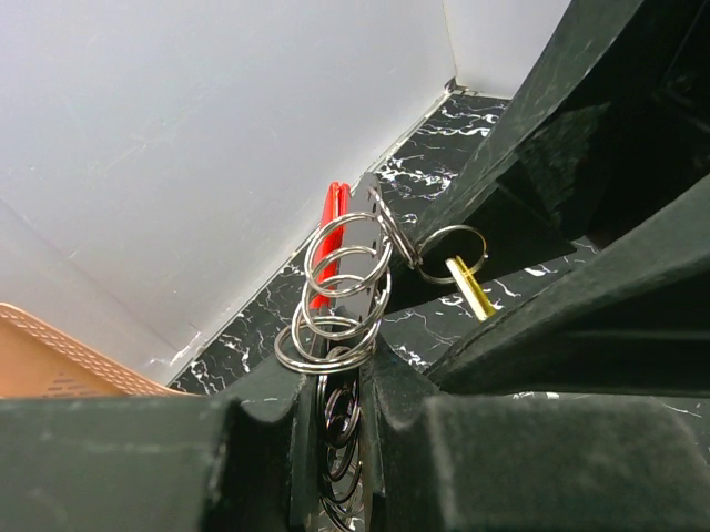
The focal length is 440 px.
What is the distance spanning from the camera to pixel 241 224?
2.302 feet

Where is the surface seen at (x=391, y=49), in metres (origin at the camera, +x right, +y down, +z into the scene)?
(0.081, -0.402, 0.791)

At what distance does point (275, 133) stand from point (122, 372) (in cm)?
41.3

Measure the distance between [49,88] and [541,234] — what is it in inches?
22.31

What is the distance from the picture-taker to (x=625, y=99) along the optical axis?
4.14 inches

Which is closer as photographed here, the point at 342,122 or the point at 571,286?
the point at 571,286

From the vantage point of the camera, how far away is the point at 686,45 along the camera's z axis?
0.327 ft

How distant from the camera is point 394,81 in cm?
82.4

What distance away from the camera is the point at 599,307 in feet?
0.270

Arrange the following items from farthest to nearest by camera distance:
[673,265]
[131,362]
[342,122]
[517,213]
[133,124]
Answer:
[342,122] → [131,362] → [133,124] → [517,213] → [673,265]

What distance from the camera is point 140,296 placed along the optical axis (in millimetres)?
629

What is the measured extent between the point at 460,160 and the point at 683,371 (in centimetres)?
69.7

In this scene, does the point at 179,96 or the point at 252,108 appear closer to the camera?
the point at 179,96

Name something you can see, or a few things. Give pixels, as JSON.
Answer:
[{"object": "keyring", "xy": [338, 299]}]

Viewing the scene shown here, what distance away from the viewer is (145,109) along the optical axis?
55.8 centimetres

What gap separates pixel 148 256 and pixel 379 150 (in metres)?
0.470

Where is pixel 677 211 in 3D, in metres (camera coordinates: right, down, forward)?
(0.060, -0.011, 0.078)

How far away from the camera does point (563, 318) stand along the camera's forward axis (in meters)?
0.086
